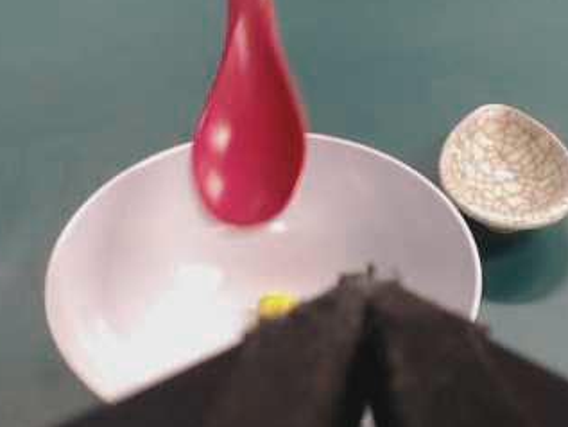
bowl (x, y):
column 140, row 286
